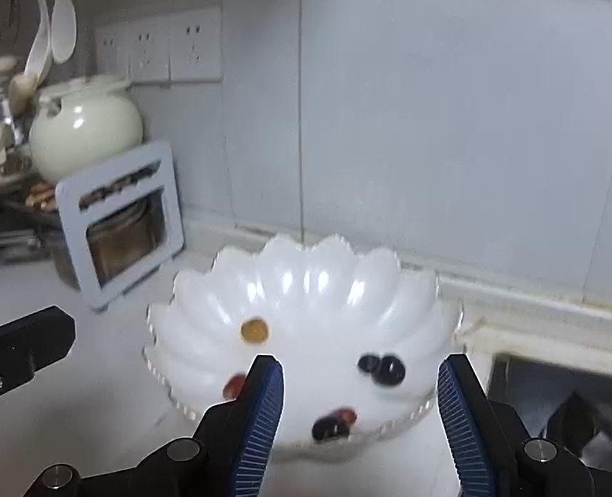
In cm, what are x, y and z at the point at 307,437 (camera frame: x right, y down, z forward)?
(-0.2, 15.1, 33.4)

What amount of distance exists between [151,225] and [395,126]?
1.135ft

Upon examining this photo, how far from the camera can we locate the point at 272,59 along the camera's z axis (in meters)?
0.463

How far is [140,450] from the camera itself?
1.083 ft

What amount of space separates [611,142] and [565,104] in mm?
58

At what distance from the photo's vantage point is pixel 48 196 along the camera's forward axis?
498mm

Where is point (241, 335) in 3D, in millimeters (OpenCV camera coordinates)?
(-67, 89, 445)

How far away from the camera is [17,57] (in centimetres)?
55.1

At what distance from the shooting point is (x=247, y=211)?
57.7 centimetres

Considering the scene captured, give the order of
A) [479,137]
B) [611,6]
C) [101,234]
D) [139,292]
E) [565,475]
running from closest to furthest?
[565,475], [611,6], [479,137], [101,234], [139,292]

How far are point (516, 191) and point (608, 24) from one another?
0.628 feet

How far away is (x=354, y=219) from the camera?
50.6 cm

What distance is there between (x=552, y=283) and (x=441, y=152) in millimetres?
185

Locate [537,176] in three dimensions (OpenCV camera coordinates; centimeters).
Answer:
(22.2, -7.0, 38.1)

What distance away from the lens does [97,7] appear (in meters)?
0.550

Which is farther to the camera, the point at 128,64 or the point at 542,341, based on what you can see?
the point at 128,64

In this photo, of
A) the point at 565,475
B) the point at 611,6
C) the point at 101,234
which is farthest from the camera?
the point at 101,234

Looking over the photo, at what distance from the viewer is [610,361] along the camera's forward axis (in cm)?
38.1

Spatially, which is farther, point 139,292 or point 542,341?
point 139,292

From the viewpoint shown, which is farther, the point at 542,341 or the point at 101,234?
the point at 101,234

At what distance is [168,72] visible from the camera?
531mm

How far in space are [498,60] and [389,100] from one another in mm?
118

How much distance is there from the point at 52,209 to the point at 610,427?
59.6 cm
